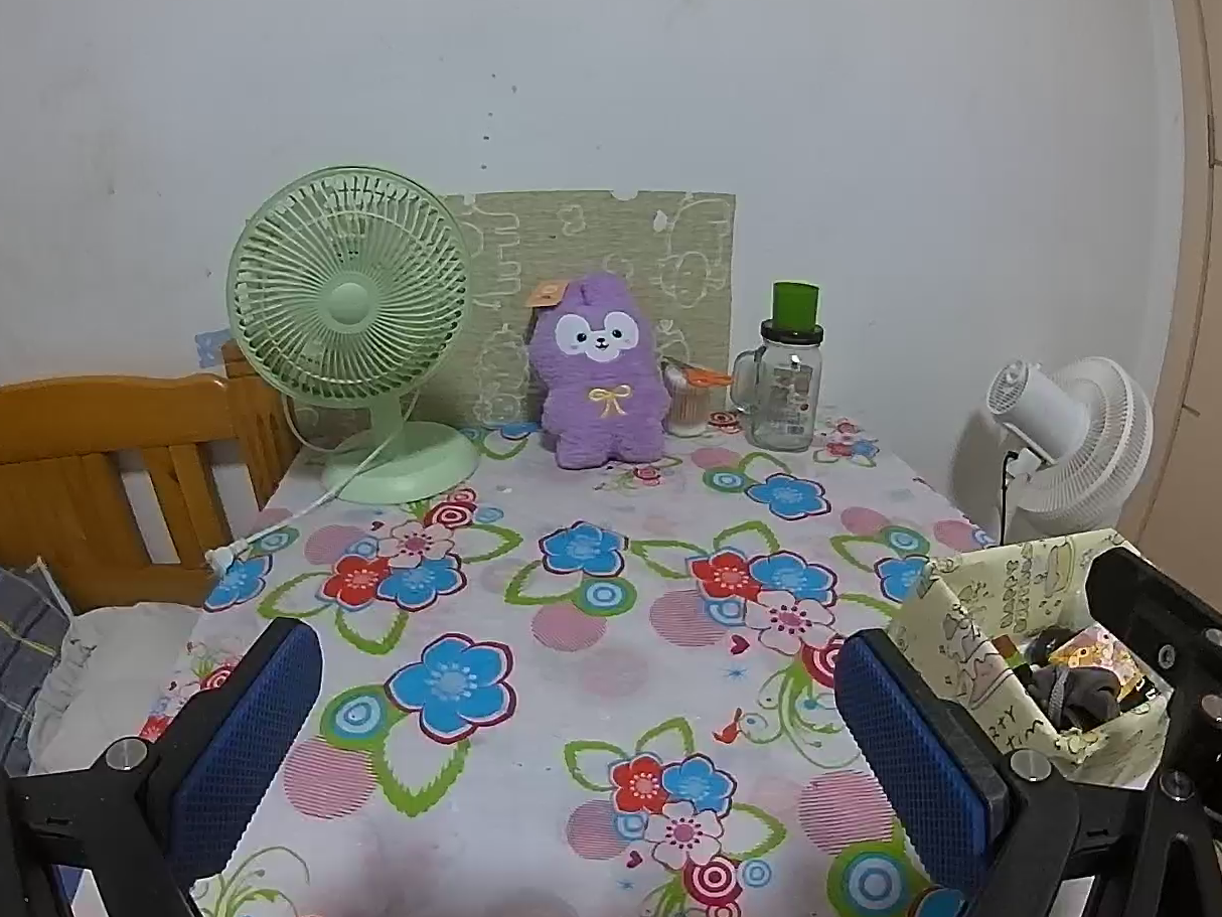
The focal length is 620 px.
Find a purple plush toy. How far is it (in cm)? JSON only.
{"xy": [593, 354], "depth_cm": 64.9}
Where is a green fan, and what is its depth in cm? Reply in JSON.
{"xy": [346, 277], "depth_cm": 46.2}
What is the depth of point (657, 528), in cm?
54.5
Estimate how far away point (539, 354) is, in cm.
67.2
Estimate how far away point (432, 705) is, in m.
0.358
